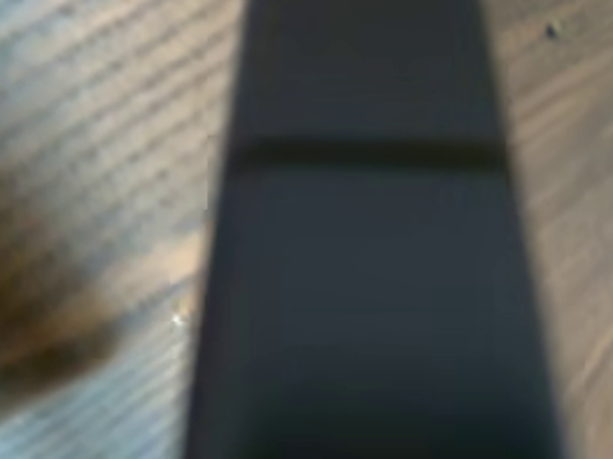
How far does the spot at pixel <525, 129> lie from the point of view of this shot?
Maybe 271 mm.
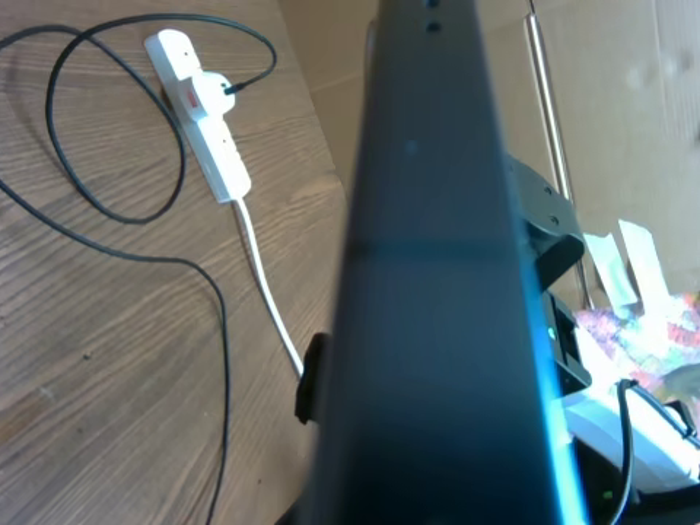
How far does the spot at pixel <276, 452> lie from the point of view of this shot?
Maybe 614 mm.
